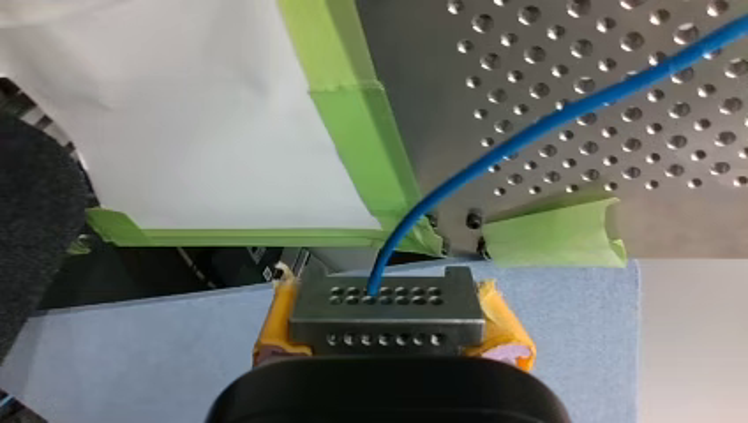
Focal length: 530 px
the green tape at <556, 237> size along longest axis	7 centimetres
distance from the green tape at <556, 237> to the white sheet at <164, 78>	26 centimetres
the white sheet at <164, 78> camera distance	33 centimetres
